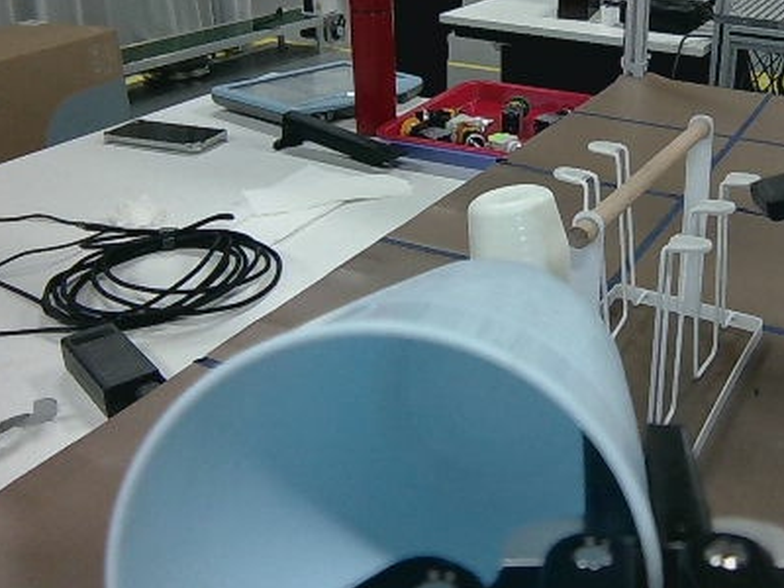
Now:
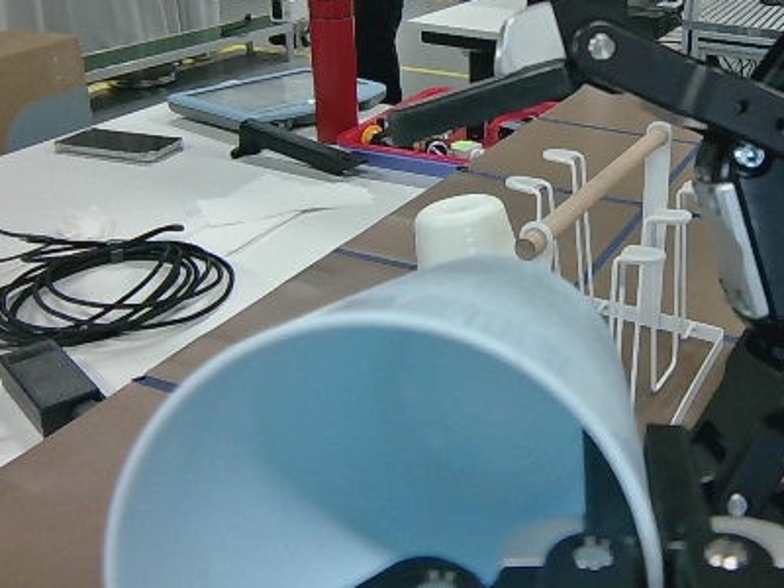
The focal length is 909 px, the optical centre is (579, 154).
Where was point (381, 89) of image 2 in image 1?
[418, 82]
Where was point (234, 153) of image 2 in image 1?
[276, 145]
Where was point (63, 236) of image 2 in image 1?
[116, 224]
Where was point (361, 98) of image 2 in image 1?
[399, 91]
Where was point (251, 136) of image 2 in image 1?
[293, 128]
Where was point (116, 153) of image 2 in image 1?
[162, 144]
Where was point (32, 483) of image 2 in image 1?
[105, 458]
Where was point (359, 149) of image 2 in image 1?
[399, 142]
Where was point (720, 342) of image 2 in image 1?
[759, 330]
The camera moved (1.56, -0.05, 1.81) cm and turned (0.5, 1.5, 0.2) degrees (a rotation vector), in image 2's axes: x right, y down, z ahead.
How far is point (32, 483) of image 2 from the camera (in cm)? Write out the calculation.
In image 1: (105, 458)
Lens distortion: small
Corrected for the turn = (105, 458) rotated by (-0.5, -1.5, -0.2) degrees = (74, 473)
Disparity in x = 74 - 32 = 42 px
Pixels from centre = 74 - 579 = -505 px
Depth = (focal length · move right - pixels from centre · move ahead) / disparity = (909 · 1.56 - (-505) · 1.81) / 42 = (1418.04 - (-914.05)) / 42 = 2332.09 / 42 = 55.5 cm
